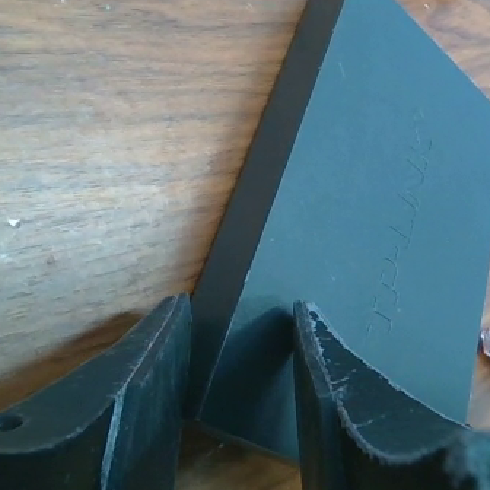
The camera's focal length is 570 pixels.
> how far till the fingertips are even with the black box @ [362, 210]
3.8 cm
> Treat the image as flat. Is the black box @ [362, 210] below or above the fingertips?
above
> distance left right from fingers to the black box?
right by 3.6 cm
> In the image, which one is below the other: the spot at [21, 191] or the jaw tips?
the jaw tips
